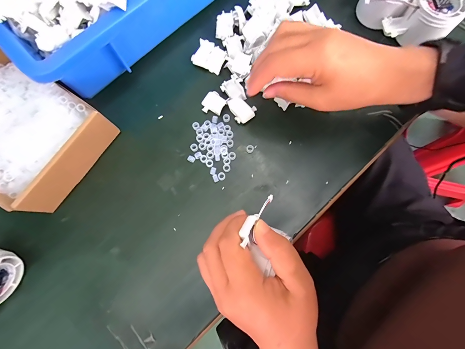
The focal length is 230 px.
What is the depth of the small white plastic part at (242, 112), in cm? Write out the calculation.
Edges: (232, 98), (246, 122)
True span ≈ 3.5 cm
Span in the image = √((246 - 232)² + (122 - 98)²) = 28 px
Distance = focal length × true span / span in the image = 230 × 3.5 / 28 = 28.8 cm
